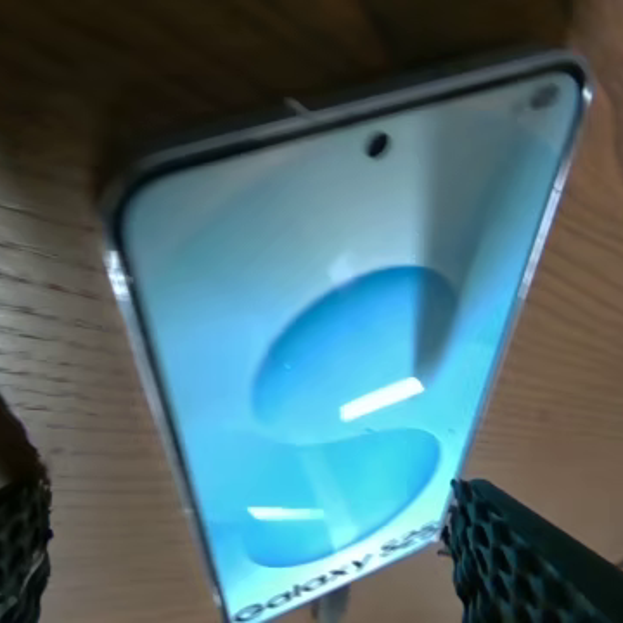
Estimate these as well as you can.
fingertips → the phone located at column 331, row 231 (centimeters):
5.0
